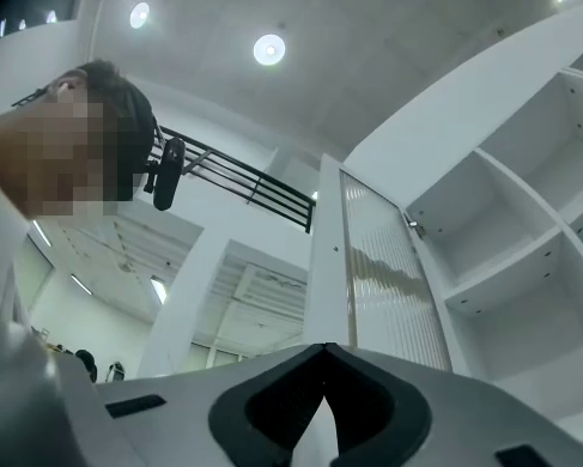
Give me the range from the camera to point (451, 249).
0.5 m
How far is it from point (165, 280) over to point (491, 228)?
3.2 m
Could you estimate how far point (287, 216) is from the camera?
2.1 m
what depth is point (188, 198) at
1.5 m
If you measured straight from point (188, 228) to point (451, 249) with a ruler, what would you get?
1.7 m
